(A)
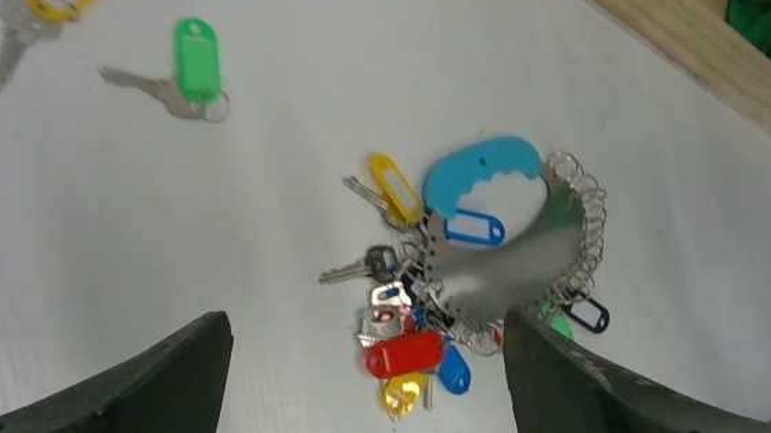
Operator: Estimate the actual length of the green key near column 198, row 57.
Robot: 4.8 cm
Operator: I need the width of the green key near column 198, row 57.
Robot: 2.2 cm
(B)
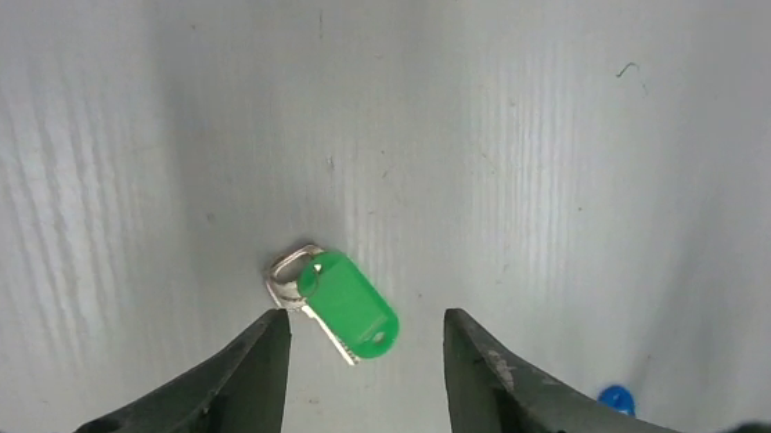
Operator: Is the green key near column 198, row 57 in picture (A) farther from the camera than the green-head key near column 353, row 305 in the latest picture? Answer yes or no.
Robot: yes
